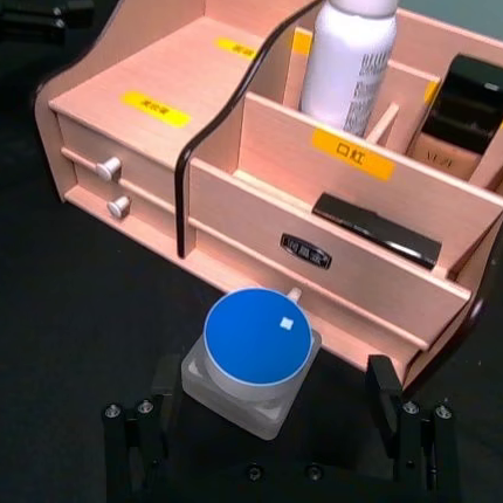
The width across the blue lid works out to 2.1 inches.
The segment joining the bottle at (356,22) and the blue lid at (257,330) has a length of 6.4 inches.
